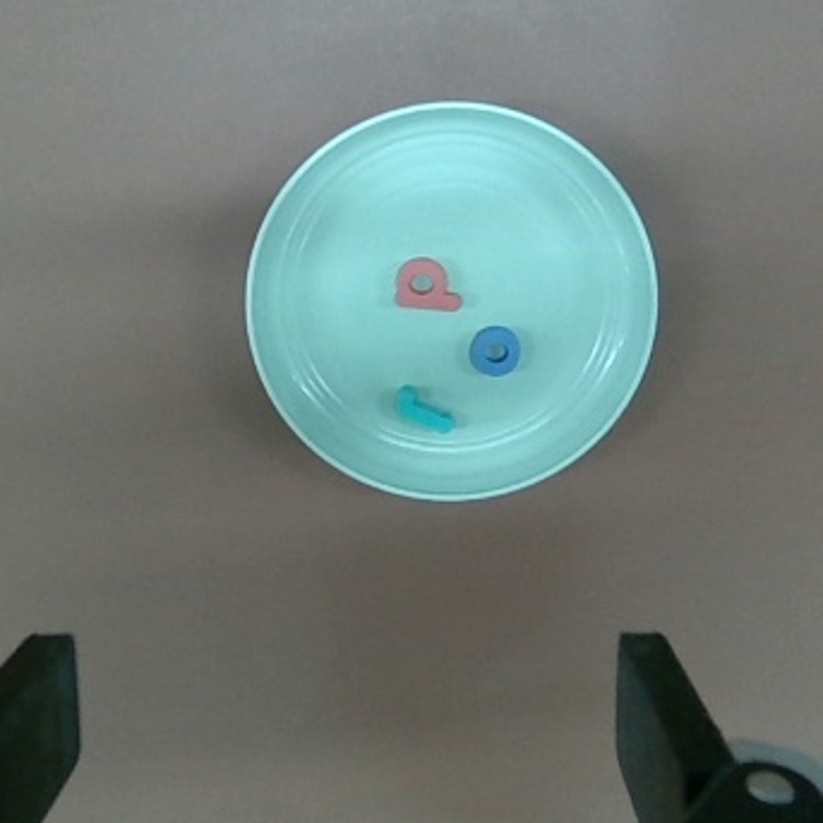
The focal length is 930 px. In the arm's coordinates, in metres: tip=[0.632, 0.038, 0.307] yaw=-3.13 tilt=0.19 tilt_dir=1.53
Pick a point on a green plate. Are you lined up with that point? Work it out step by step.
Green plate: at (466, 185)
Going straight down, the gripper lands at: (393, 259)
Gap right in the picture: about 0.036 m
Gap up in the picture: about 0.037 m
Picture right, in the arm's axes = (cos(yaw), sin(yaw)) = (cos(-3.13), sin(-3.13)) = (-1.000, -0.012)
Picture up, in the arm's axes = (-sin(yaw), cos(yaw)) = (0.012, -1.000)
Move = gap right * picture right + gap up * picture up = 0.036 * (-1.000, -0.012) + 0.037 * (0.012, -1.000) = (-0.036, -0.037) m
Goal = tip + move = (0.632, 0.038) + (-0.036, -0.037) = (0.596, 0.001) m
Distance to move = sqrt((-0.036)^2 + (-0.037)^2) = 0.052 m
Lined up (within 0.02 m)? 0.052 >= 0.02, so no
